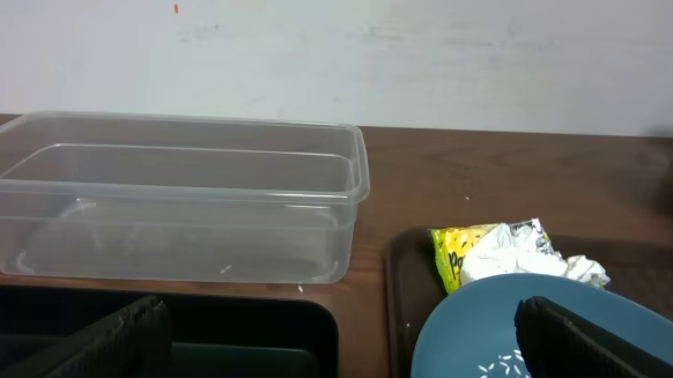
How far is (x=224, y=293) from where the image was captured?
0.312m

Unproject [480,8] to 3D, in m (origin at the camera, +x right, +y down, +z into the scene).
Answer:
(0.208, -0.261, 0.532)

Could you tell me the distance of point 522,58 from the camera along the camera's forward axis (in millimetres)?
571

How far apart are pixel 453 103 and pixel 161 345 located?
59.0cm

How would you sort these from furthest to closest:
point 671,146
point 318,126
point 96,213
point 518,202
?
point 671,146 > point 518,202 > point 318,126 > point 96,213

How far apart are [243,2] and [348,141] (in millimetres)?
300

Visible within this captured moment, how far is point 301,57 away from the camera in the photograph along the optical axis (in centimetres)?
56.1

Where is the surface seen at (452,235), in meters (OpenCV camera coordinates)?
(0.103, 0.041, 0.330)

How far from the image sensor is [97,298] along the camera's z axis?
0.827 ft

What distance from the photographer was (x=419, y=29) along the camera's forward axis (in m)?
0.545

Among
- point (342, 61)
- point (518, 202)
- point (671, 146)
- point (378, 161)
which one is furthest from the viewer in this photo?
point (671, 146)

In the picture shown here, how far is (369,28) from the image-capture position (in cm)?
54.2

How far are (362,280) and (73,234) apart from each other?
0.235 meters

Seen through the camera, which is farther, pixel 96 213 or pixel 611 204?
pixel 611 204

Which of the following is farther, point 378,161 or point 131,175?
point 378,161

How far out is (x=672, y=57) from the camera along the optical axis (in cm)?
57.5

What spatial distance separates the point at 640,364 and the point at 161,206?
0.277 metres

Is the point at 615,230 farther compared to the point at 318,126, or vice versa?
the point at 615,230

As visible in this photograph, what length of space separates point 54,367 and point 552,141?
68.7cm

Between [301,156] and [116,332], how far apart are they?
311 millimetres

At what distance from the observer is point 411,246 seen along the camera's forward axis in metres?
0.367

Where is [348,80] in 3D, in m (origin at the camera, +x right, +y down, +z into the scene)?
(0.019, -0.169, 0.582)

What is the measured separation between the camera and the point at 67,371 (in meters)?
0.063
